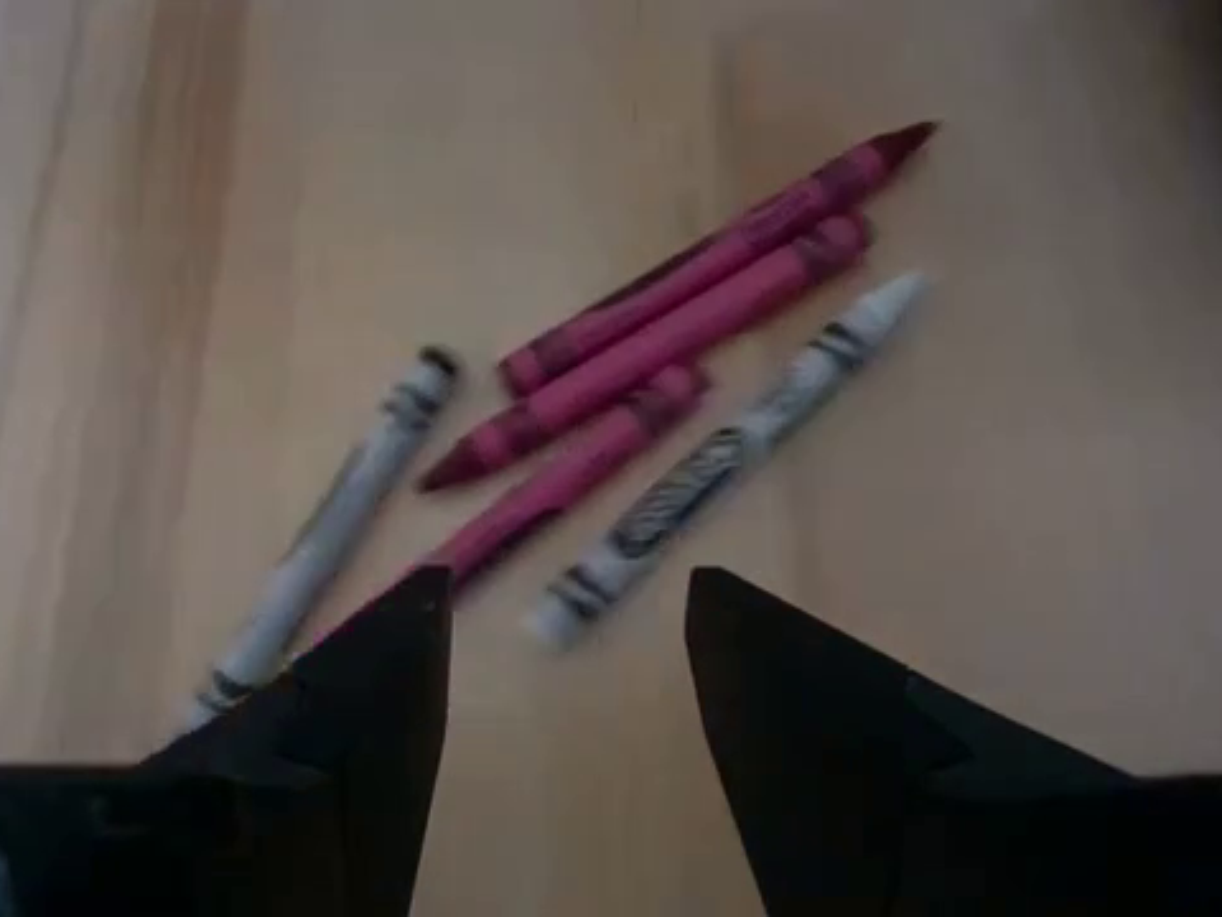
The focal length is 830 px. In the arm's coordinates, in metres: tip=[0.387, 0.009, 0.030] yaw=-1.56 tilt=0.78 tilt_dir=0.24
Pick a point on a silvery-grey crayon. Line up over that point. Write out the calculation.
Silvery-grey crayon: at (594, 584)
Where the gripper would land: (605, 652)
Offset right in the picture ≈ -0.001 m
Offset up in the picture ≈ 0.010 m
Picture right, in the arm's axes = (cos(yaw), sin(yaw)) = (cos(-1.56), sin(-1.56)) = (0.011, -1.000)
Picture up, in the arm's axes = (-sin(yaw), cos(yaw)) = (1.000, 0.011)
Move = offset right × picture right + offset up × picture up = -0.001 × (0.011, -1.000) + 0.010 × (1.000, 0.011) = (0.010, 0.001) m
Target = tip + move = (0.387, 0.009) + (0.010, 0.001) = (0.397, 0.010) m
Length of the move = √(0.010² + 0.001²) = 0.010 m
Lined up to begin with (within 0.02 m)? 0.010 < 0.02, so yes
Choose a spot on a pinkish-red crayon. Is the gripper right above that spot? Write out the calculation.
Pinkish-red crayon: at (856, 174)
Where the gripper would land: (605, 652)
Offset right in the picture ≈ 0.051 m
Offset up in the picture ≈ 0.082 m
Picture right, in the arm's axes = (cos(yaw), sin(yaw)) = (cos(-1.56), sin(-1.56)) = (0.011, -1.000)
Picture up, in the arm's axes = (-sin(yaw), cos(yaw)) = (1.000, 0.011)
Move = offset right × picture right + offset up × picture up = 0.051 × (0.011, -1.000) + 0.082 × (1.000, 0.011) = (0.083, -0.050) m
Target = tip + move = (0.387, 0.009) + (0.083, -0.050) = (0.470, -0.041) m
Length of the move = √(0.083² + (-0.050)²) = 0.097 m
Lined up (within 0.02 m)? 0.097 ≥ 0.02, so no
